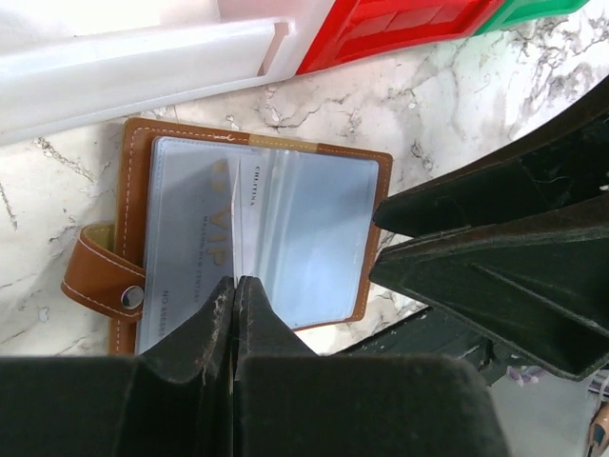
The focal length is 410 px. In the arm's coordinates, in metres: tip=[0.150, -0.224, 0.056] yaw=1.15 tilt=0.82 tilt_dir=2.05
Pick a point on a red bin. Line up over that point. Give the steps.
Red bin: at (370, 28)
Spot straight below the gripper: (201, 261)
Error right in the image ≈ 0.062 m
Error up in the image ≈ 0.094 m
Image right, in the arm's axes = (cos(yaw), sin(yaw)) = (cos(1.15), sin(1.15)) = (0.408, 0.913)
Image up, in the arm's axes = (-sin(yaw), cos(yaw)) = (-0.913, 0.408)
Move = error right × image right + error up × image up = 0.062 × (0.408, 0.913) + 0.094 × (-0.913, 0.408) = (-0.061, 0.095) m
Target = tip + move = (0.150, -0.224) + (-0.061, 0.095) = (0.089, -0.129) m
Distance to move = √((-0.061)² + 0.095²) = 0.113 m
Lined up before the move (within 0.02 m)? 0.113 ≥ 0.02, so no
